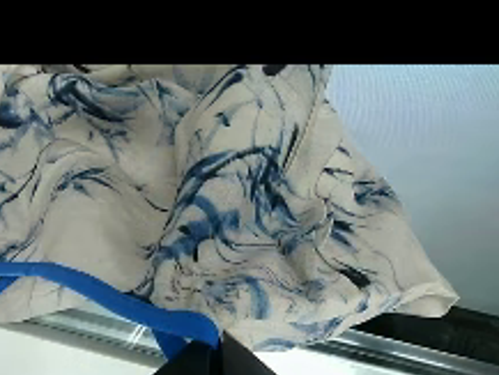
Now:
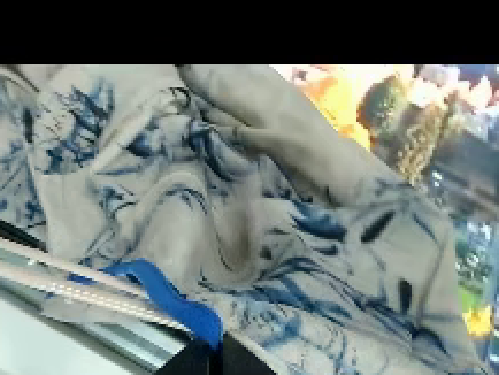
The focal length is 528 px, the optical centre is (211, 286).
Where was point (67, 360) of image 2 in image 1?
[36, 357]
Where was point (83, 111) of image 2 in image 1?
out of view
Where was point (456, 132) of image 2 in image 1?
out of view
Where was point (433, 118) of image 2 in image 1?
out of view
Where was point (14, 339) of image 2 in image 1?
out of view
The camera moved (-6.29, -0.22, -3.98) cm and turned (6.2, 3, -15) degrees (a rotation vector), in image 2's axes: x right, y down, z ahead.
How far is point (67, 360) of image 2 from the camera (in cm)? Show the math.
In image 1: (36, 357)
Lens distortion: small
With the camera's turn undone = (36, 357) rotated by (-6.2, -3, 15) degrees = (-19, 364)
Disparity in x = -19 − 67 = -86 px
Pixels from centre = -19 − 211 = -230 px
Depth = (focal length × move right − pixels from centre × move ahead) / disparity = (528 × (-6.29) − (-230) × (-3.98)) / (-86) = (-3321.12 − 915.4) / (-86) = -4236.52 / (-86) = 49.3 cm
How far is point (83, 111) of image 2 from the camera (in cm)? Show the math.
In image 1: out of view, so can't triangulate
Estimated depth ≈ 40.6 cm
